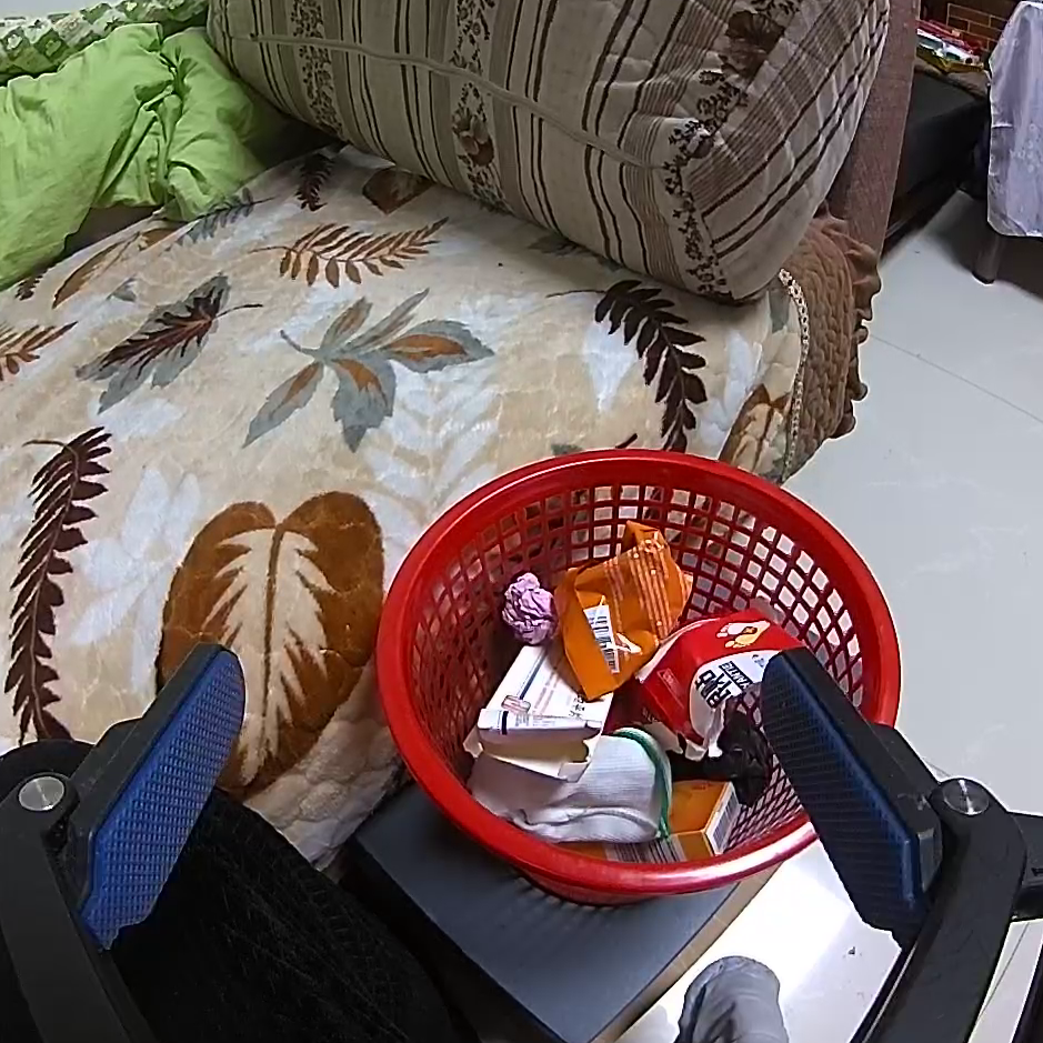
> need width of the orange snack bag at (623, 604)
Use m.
about 0.066 m
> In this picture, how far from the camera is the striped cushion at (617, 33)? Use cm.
about 37.1 cm
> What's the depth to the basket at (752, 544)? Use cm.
about 31.9 cm
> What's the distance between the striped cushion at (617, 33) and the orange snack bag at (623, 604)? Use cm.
about 34.5 cm
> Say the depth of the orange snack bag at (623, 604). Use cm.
about 31.5 cm
